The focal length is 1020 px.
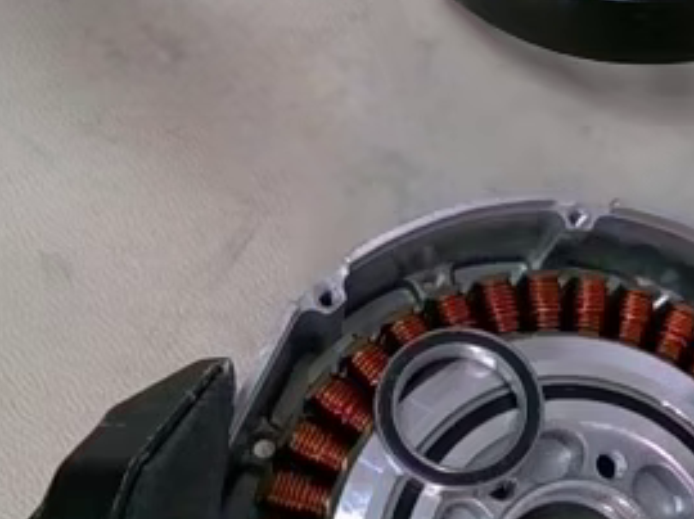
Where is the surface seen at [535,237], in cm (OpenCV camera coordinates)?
(2.5, -0.3, 13.2)

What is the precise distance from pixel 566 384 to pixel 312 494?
1.34 inches

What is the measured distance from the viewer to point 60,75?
0.521 ft

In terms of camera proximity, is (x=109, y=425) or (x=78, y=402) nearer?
(x=109, y=425)

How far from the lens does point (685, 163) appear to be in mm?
162

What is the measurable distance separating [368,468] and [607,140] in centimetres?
7.2

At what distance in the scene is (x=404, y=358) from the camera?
124 millimetres

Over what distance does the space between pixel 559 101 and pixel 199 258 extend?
63 millimetres

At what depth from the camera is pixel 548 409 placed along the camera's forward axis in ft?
0.41

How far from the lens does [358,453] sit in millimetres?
122

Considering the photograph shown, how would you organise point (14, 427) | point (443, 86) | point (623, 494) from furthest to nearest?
point (443, 86) > point (14, 427) > point (623, 494)

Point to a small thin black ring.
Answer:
(456,409)

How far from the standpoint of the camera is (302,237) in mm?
153

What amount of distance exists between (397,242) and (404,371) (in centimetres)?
1.6

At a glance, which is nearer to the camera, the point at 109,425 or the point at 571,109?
the point at 109,425

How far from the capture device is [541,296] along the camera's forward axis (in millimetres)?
130

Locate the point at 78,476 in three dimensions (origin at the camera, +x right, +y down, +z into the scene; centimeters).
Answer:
(-2.1, 1.7, 8.3)

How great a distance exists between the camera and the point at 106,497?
0.261ft
